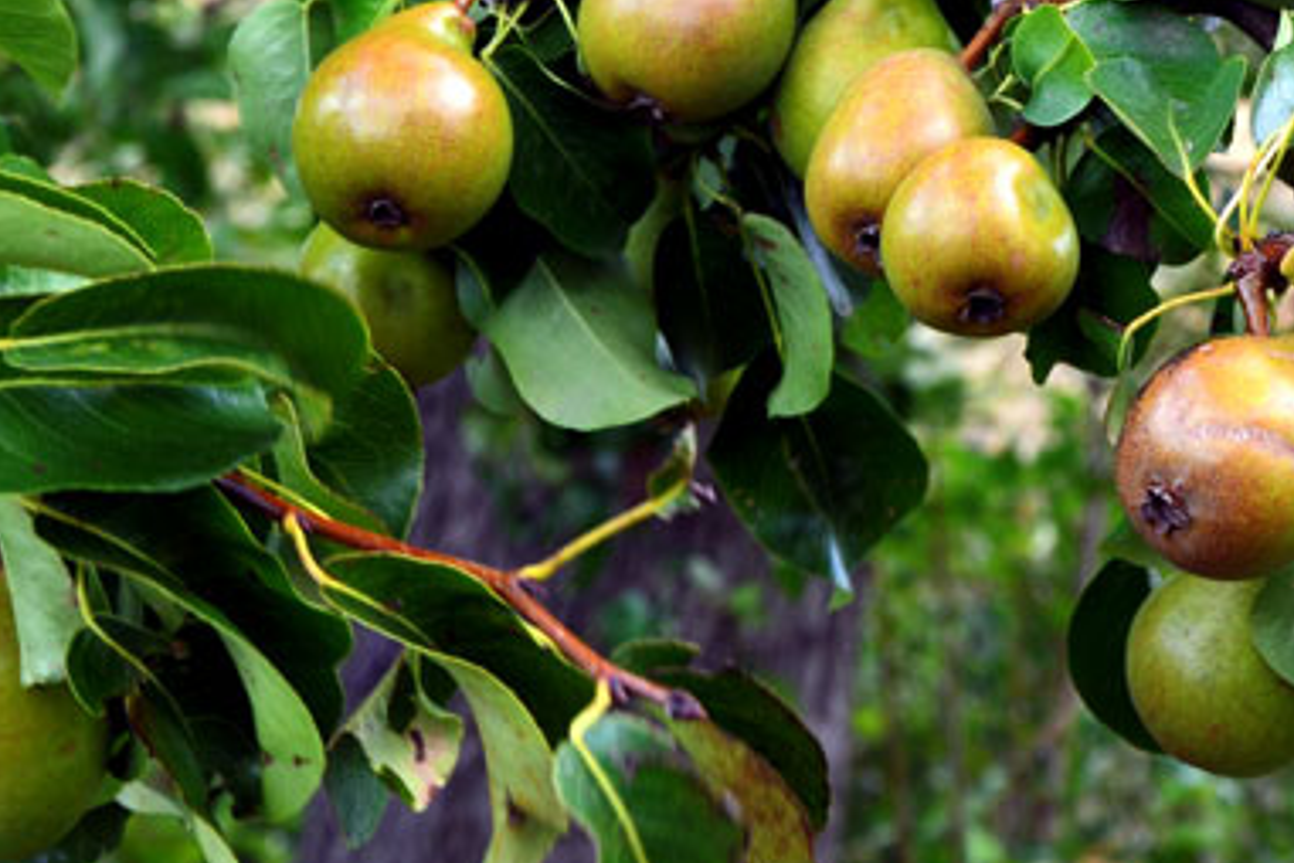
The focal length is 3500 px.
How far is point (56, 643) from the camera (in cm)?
90.6
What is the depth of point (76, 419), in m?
0.834
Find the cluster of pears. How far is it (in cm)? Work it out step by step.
Location: (1227, 535)
Endpoints: (1207, 769), (1251, 338)
Size in the image = sqrt((1251 - 1207)**2 + (769 - 338)**2) = 433 px
Physical size ~ 10.7 cm
Depth = focal length * physical size / size in the image = 3500 * 10.7 / 433 = 86.5 cm
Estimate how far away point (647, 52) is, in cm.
98.7
